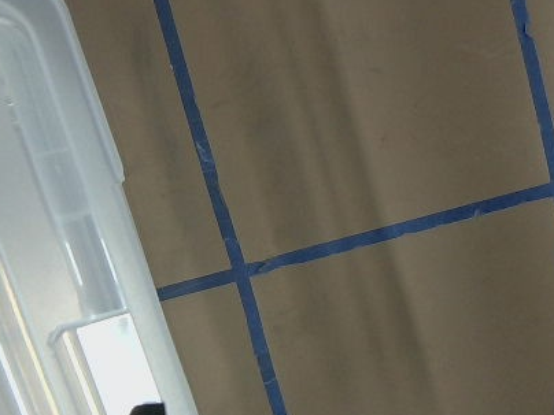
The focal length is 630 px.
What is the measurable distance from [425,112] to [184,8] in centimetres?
18.1

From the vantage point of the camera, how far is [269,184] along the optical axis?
0.447 meters

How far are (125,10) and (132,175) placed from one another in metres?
0.113

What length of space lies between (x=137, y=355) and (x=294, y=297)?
0.388 feet

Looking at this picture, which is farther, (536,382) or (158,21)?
(536,382)

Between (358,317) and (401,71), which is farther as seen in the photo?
(358,317)

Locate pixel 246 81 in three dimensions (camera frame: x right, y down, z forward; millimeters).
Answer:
(-21, -87, 435)

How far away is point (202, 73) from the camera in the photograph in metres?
0.435

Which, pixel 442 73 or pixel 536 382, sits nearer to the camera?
pixel 442 73

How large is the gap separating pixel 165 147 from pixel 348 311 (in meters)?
0.176

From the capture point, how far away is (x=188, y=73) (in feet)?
1.427

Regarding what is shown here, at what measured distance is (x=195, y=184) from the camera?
0.447 m

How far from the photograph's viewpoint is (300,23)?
16.88 inches

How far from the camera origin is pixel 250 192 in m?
0.448

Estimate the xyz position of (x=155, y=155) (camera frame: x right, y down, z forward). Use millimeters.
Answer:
(-84, -36, 444)

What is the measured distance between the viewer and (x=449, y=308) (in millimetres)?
459

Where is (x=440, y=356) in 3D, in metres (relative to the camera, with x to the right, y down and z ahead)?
(0.121, 0.110, 0.465)

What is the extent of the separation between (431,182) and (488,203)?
0.045 m

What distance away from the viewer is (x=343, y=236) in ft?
1.483

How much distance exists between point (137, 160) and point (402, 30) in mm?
204

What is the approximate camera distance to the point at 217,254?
45.5 centimetres
